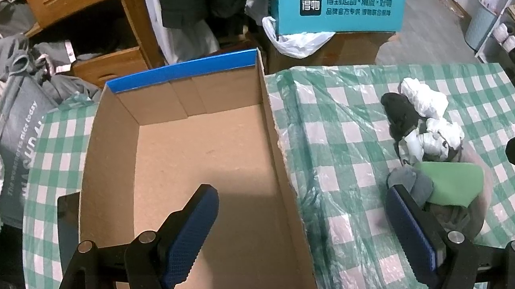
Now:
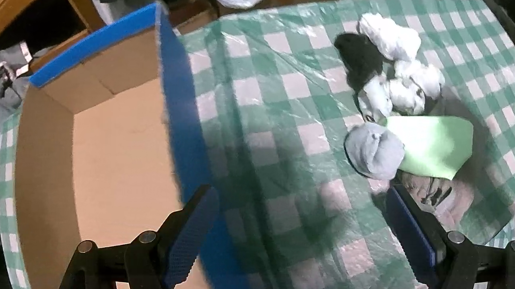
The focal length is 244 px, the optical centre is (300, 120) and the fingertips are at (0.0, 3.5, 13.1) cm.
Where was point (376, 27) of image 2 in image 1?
[415, 89]
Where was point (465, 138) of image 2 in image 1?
[477, 179]
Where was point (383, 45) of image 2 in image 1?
[419, 105]
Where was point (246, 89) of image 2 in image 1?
[315, 131]
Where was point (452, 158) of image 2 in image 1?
[467, 193]
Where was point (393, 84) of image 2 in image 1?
[426, 137]
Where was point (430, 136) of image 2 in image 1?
[451, 177]
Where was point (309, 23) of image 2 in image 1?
[362, 81]
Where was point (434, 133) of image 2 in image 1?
[454, 175]
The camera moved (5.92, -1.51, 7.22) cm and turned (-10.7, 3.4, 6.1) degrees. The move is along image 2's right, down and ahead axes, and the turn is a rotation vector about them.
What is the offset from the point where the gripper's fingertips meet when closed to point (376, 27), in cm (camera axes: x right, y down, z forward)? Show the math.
Same point in image 1: (415, 89)
Lens distortion: too large to triangulate
Estimated depth ≈ 30.7 cm
Right of the camera ≈ 10.4 cm
Down from the camera ≈ -12.9 cm
From the fingertips = (right, down, depth) − fingertips = (10.4, -12.9, 30.7) − (0.0, 3.5, 13.1) = (10.4, -16.4, 17.6) cm
Would the fingertips close on that exact spot? no
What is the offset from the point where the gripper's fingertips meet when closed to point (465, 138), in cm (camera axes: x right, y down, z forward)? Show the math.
Same point in image 1: (477, 179)
Lens distortion: too large to triangulate
Estimated depth ≈ 21.7 cm
Right of the camera ≈ 17.6 cm
Down from the camera ≈ 2.0 cm
From the fingertips = (right, down, depth) − fingertips = (17.6, 2.0, 21.7) − (0.0, 3.5, 13.1) = (17.6, -1.5, 8.6) cm
Would the fingertips close on that exact spot? no
